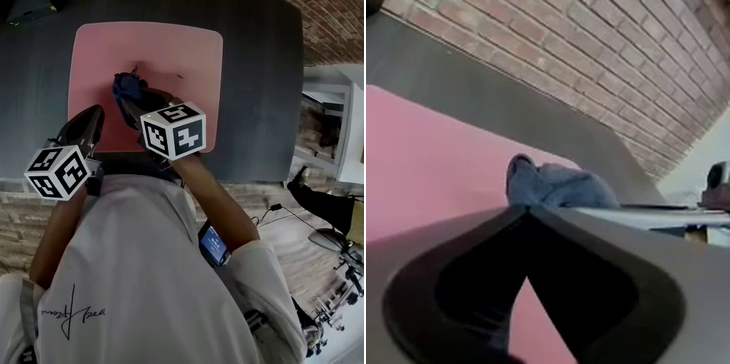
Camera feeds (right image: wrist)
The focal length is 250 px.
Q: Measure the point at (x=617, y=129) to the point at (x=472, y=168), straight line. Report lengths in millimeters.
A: Looks like 779 millimeters.
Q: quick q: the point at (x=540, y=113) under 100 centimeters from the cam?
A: Yes.
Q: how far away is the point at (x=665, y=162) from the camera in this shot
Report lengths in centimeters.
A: Looks like 128.6 centimeters.
